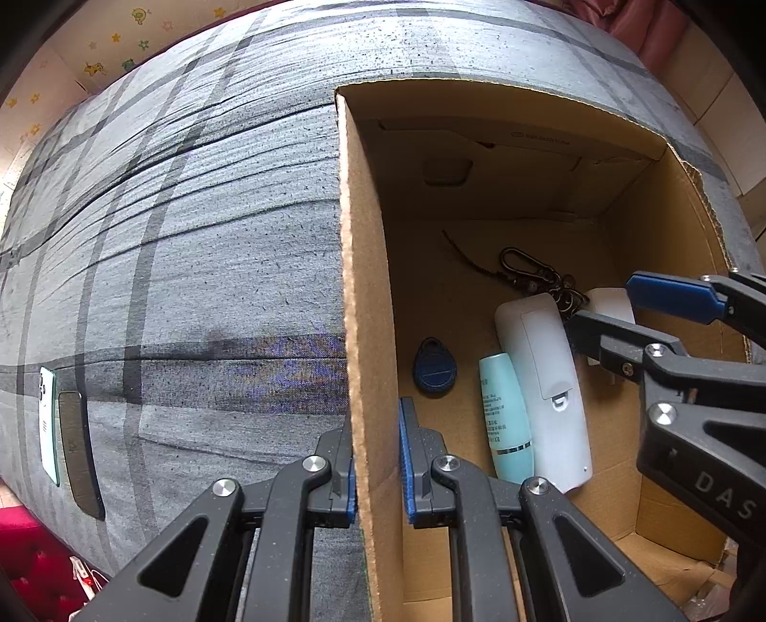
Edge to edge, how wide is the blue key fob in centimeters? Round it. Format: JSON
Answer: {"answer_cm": 3}
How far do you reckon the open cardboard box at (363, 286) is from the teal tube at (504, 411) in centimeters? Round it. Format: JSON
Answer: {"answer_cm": 12}
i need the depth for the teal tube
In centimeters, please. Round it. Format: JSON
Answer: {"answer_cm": 15}
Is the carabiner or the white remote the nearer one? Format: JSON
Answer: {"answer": "white remote"}
